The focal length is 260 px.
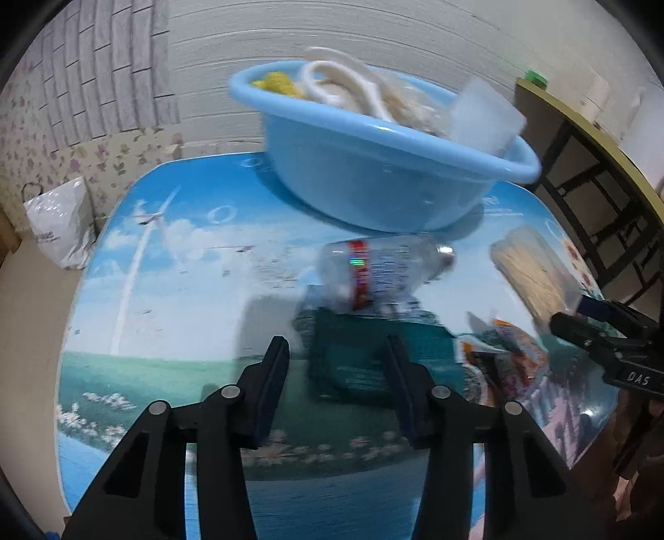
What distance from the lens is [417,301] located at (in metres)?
0.156

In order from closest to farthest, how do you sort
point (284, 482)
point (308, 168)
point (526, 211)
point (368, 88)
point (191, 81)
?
point (284, 482)
point (368, 88)
point (308, 168)
point (526, 211)
point (191, 81)

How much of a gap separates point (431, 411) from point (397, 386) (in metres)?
0.021

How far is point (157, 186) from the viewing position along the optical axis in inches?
7.64

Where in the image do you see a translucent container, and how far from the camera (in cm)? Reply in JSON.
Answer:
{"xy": [486, 119], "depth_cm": 14.4}

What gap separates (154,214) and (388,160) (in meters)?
0.188

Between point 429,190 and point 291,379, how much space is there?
125mm

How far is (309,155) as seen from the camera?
5.25 inches

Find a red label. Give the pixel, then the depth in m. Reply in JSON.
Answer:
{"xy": [360, 277], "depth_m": 0.123}

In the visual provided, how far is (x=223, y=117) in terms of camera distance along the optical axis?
51.4cm

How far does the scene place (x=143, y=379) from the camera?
0.102 m

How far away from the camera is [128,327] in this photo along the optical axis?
0.116 meters

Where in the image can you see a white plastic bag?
(58, 229)

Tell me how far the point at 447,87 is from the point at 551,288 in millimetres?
563

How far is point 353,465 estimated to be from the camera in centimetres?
9.6

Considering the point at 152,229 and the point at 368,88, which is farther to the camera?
the point at 152,229

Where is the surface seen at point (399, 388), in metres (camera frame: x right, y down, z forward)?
(0.025, 0.042, 0.087)

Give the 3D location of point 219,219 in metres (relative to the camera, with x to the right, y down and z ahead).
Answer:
(-0.086, -0.044, 0.176)

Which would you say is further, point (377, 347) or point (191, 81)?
point (191, 81)

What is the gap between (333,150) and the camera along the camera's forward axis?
121 mm

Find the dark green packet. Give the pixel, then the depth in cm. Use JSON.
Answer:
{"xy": [365, 357], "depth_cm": 12.2}

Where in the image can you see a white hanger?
(371, 95)
